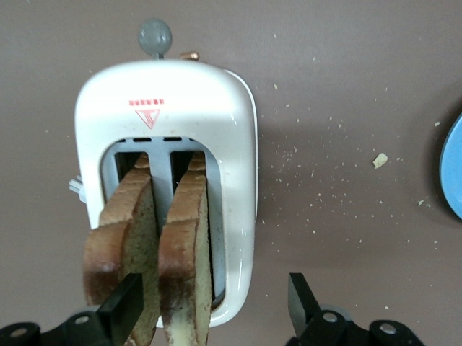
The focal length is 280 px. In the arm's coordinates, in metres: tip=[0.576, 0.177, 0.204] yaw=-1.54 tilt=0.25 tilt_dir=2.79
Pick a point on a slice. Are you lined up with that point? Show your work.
Slice: at (185, 275)
Going straight down, the gripper lands at: (225, 238)
Error right in the picture ≈ -0.011 m
Error up in the picture ≈ 0.018 m, after correcting for the viewing angle (in raw pixels, the point is below the landing spot)
Picture right, in the arm's axes = (cos(yaw), sin(yaw)) = (cos(-1.54), sin(-1.54)) = (0.031, -1.000)
Picture up, in the arm's axes = (-sin(yaw), cos(yaw)) = (1.000, 0.031)
Move = error right * picture right + error up * picture up = -0.011 * (0.031, -1.000) + 0.018 * (1.000, 0.031) = (0.018, 0.012) m
Target = tip + move = (0.576, 0.177) + (0.018, 0.012) = (0.594, 0.189) m
Length of the move = sqrt(0.018^2 + 0.012^2) = 0.022 m
Lined up (within 0.02 m)? 0.022 >= 0.02, so no
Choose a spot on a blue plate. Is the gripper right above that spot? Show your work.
Blue plate: at (451, 156)
Going straight down, the gripper lands at: (225, 238)
Error right in the picture ≈ 0.249 m
Error up in the picture ≈ 0.025 m
Picture right, in the arm's axes = (cos(yaw), sin(yaw)) = (cos(-1.54), sin(-1.54)) = (0.031, -1.000)
Picture up, in the arm's axes = (-sin(yaw), cos(yaw)) = (1.000, 0.031)
Move = error right * picture right + error up * picture up = 0.249 * (0.031, -1.000) + 0.025 * (1.000, 0.031) = (0.033, -0.248) m
Target = tip + move = (0.576, 0.177) + (0.033, -0.248) = (0.609, -0.071) m
Length of the move = sqrt(0.033^2 + (-0.248)^2) = 0.250 m
Lined up (within 0.02 m)? 0.250 >= 0.02, so no
